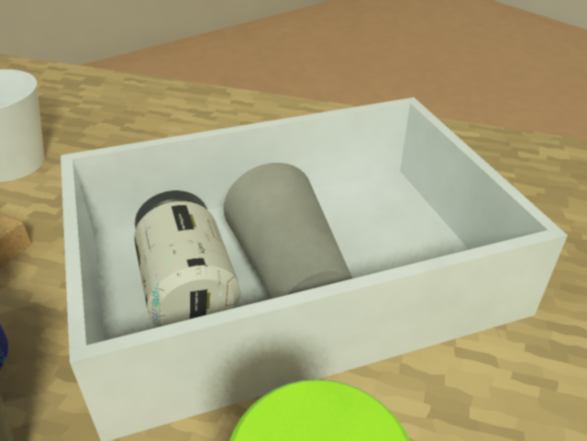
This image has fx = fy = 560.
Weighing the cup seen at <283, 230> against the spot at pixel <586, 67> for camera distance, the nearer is the cup seen at <283, 230>.
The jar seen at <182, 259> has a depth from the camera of 350 mm.
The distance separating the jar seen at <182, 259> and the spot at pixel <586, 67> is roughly 3131 mm.
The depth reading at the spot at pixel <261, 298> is 408 mm.
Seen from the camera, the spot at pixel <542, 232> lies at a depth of 355 mm.
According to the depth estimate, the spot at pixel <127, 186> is 449 mm from the camera.
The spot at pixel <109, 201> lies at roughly 452 mm from the camera.
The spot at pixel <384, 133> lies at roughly 503 mm from the camera.
